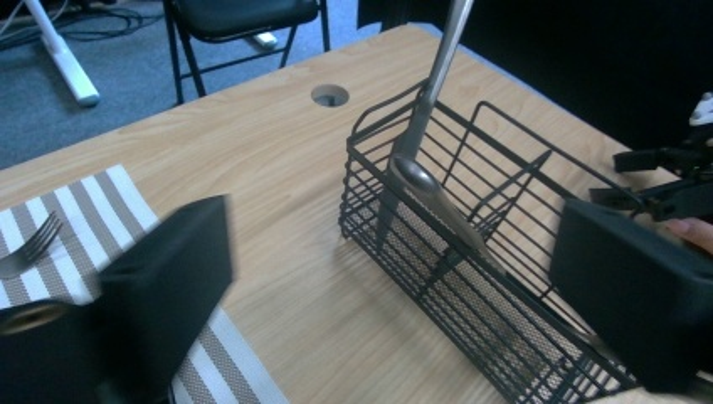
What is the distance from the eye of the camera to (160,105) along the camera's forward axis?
53.79 inches

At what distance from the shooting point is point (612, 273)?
73 millimetres

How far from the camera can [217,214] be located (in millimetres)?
82

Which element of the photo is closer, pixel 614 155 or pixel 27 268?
pixel 27 268

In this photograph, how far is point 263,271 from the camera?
310 mm

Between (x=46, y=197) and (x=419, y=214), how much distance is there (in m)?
0.346

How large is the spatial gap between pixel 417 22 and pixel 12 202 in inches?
65.47

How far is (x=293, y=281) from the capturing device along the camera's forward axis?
0.307 metres

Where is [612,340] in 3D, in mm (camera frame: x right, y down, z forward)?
(52, 28, 74)

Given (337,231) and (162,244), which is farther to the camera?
(337,231)

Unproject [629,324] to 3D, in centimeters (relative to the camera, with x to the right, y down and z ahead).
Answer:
(5.2, 2.3, 6.9)

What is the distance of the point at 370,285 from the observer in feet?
1.023

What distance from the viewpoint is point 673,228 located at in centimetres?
34.6

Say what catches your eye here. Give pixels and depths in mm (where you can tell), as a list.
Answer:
- fork (29,243): 297 mm
- black wire cutlery basket (470,253)

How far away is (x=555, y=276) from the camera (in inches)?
3.54

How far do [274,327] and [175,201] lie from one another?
0.160m

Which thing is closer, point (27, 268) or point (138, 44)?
point (27, 268)

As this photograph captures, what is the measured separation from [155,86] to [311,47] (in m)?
0.685
